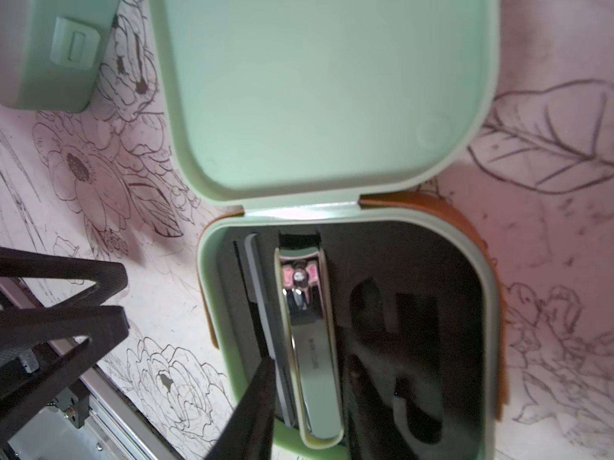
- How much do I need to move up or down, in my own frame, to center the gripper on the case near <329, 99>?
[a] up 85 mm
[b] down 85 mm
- a
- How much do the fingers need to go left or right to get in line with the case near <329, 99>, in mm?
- Right 5 mm.
